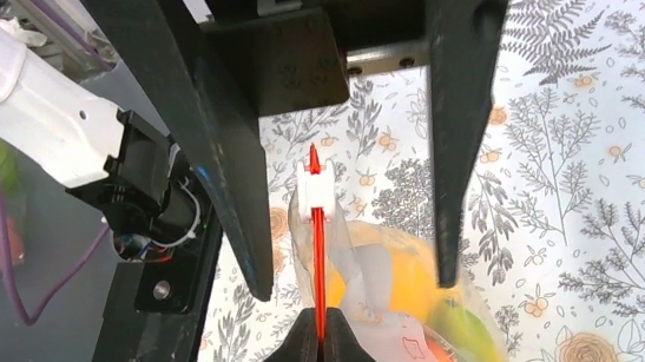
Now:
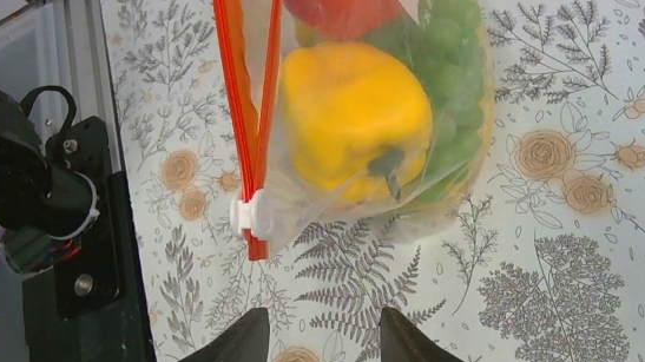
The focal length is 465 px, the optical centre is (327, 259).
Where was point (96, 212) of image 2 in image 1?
[192, 235]
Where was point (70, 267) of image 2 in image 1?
[156, 270]
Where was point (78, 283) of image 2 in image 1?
[157, 287]
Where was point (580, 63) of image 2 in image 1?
out of view
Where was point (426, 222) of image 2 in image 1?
out of view
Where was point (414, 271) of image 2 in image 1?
out of view
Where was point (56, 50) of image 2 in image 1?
hidden
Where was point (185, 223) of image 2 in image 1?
hidden
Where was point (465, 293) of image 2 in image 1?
out of view
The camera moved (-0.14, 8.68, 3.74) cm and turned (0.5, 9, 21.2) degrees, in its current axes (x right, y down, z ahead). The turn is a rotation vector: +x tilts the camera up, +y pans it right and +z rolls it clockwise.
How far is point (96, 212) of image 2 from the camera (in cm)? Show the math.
Match in image 1: (192, 235)
Lens distortion: small
Without the rotation = (192, 235) rotated by (-0.5, -9, -21.2) degrees = (111, 305)
Disparity in y = 305 − 212 = 93 px
Pixels from centre = 305 − 259 = 46 px
Depth = (focal length × move down − pixels from centre × move ahead) / disparity = (465 × 8.68 − 46 × 3.74) / 93 = (4036.2 − 172.04) / 93 = 3864.16 / 93 = 41.6 cm
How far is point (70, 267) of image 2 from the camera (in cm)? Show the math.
Match in image 1: (156, 270)
Lens distortion: small
Without the rotation = (156, 270) rotated by (-0.5, -9, -21.2) degrees = (87, 355)
Disparity in y = 355 − 267 = 88 px
Pixels from centre = 355 − 259 = 96 px
Depth = (focal length × move down − pixels from centre × move ahead) / disparity = (465 × 8.68 − 96 × 3.74) / 88 = (4036.2 − 359.04) / 88 = 3677.16 / 88 = 41.8 cm
